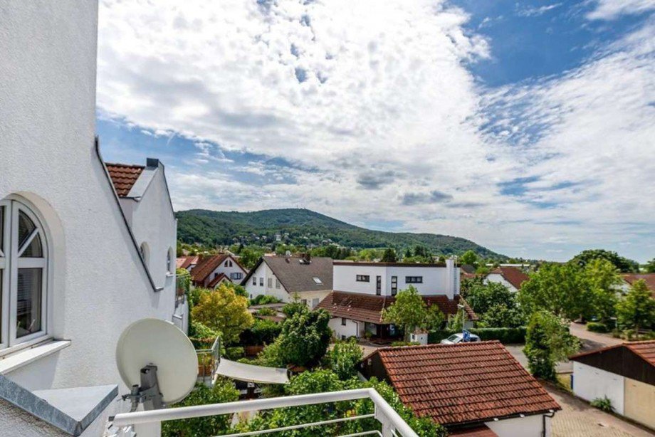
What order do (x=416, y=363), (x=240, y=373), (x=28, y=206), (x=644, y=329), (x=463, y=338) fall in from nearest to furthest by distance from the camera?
(x=28, y=206), (x=416, y=363), (x=240, y=373), (x=463, y=338), (x=644, y=329)

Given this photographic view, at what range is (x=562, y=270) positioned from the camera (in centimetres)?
2830

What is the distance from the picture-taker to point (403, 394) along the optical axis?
9648 millimetres

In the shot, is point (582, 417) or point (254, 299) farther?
point (254, 299)

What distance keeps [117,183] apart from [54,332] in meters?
4.71

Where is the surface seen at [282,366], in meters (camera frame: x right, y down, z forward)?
(-2.14, 7.02, 16.83)

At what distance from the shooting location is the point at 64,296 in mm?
3477

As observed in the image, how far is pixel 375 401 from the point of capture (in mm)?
2596

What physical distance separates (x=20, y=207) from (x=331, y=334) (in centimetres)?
1605

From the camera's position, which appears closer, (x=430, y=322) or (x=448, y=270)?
(x=430, y=322)

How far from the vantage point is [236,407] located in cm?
245

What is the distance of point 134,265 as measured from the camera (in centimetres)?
569

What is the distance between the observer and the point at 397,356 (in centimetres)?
1110

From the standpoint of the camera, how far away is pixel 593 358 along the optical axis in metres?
16.9

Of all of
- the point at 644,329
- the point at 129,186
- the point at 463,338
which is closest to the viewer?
the point at 129,186

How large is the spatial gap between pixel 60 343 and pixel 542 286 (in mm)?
32079

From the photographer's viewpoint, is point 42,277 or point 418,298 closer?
point 42,277

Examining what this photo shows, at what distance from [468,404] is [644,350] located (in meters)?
10.6

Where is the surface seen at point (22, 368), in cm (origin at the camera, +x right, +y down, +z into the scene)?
(-241, 118, 281)

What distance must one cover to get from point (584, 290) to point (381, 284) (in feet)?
52.0

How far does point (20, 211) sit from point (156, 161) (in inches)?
211

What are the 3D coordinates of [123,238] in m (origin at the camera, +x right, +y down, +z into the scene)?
(-2.96, 0.28, 5.16)

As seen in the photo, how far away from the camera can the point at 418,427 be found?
750cm
